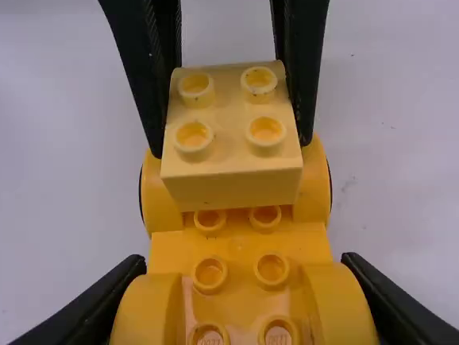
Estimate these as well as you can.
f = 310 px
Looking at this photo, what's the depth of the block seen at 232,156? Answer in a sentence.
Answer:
From the viewpoint of this photo, the block seen at 232,156 is 7.3 centimetres away.
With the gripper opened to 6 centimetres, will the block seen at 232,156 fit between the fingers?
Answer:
yes
